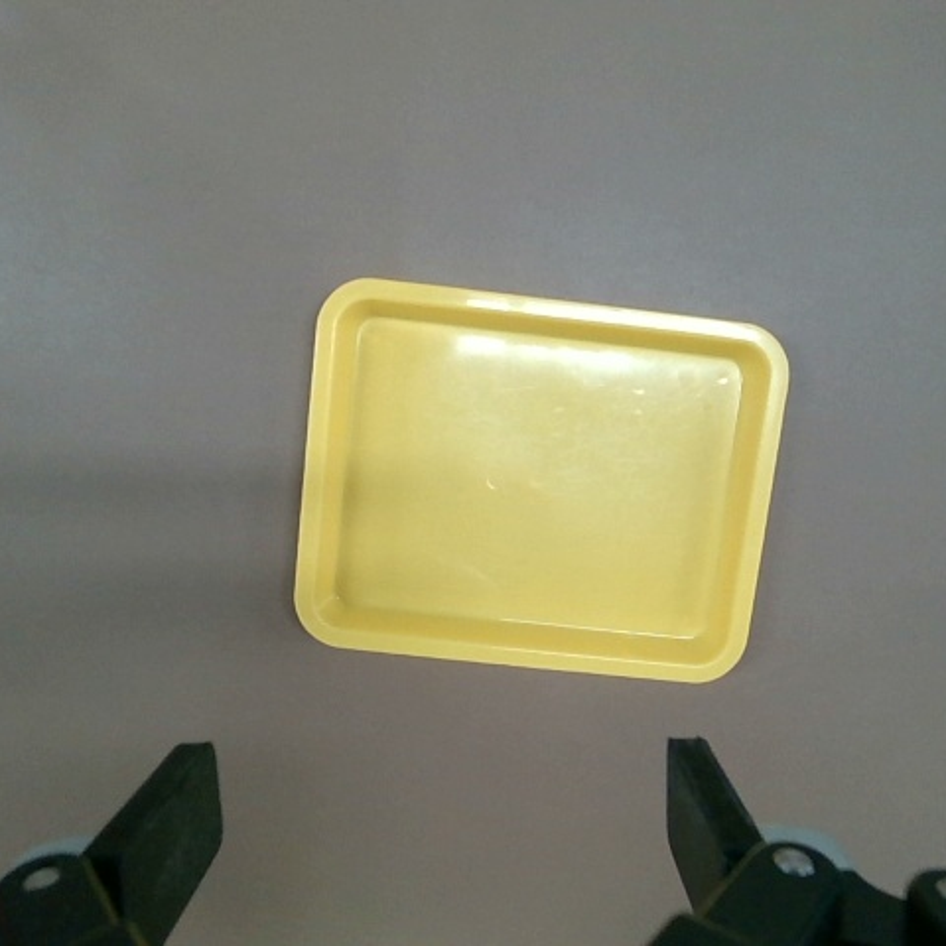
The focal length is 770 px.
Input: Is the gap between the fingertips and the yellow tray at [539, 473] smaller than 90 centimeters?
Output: Yes.
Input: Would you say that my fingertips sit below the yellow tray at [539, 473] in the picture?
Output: Yes.
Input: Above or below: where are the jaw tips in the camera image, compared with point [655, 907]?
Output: Above.
